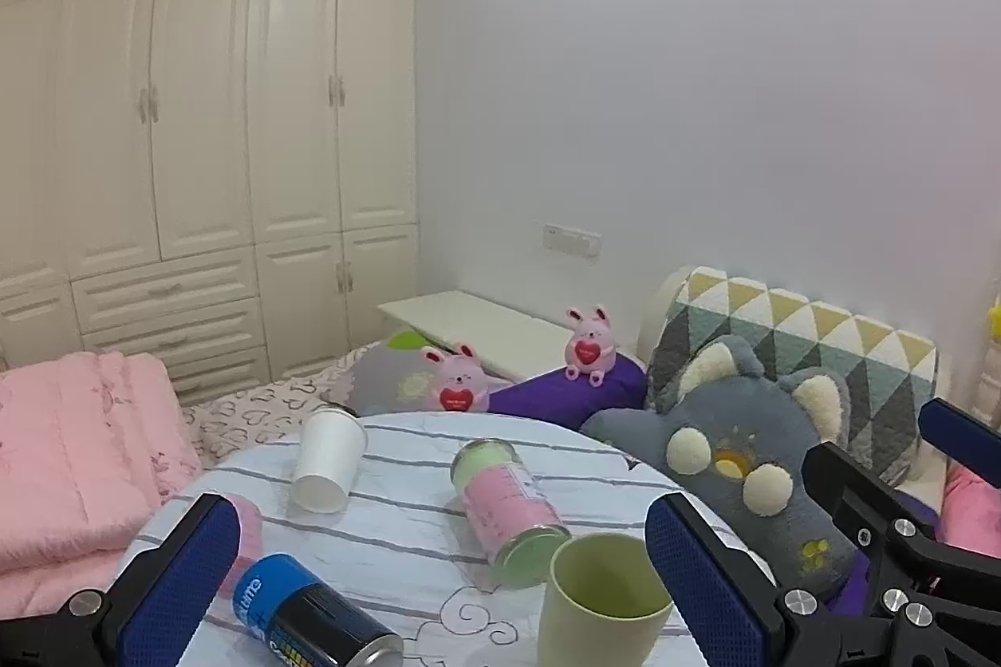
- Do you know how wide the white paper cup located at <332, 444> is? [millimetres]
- 57 mm.
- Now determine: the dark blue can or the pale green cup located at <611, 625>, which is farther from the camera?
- The dark blue can.
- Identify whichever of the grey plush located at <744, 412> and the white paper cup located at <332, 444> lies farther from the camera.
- The grey plush.
